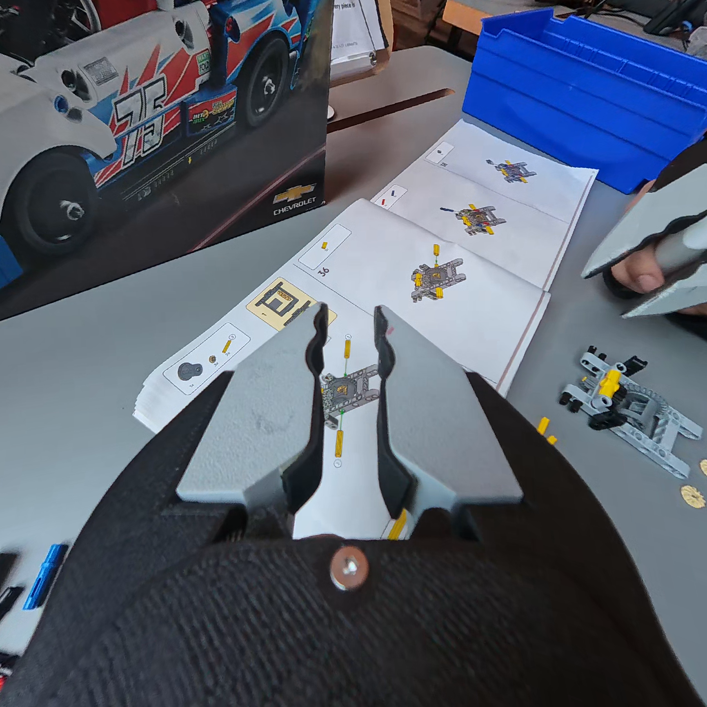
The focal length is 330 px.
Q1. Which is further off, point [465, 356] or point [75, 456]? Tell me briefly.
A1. The more distant is point [465, 356].

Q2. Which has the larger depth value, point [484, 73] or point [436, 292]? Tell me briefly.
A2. Looks like point [484, 73].

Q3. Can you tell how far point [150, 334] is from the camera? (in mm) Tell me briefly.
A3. That's 226 mm.

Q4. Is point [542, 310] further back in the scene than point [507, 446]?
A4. Yes

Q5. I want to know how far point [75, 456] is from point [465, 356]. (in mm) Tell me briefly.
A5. I'd say 248 mm.

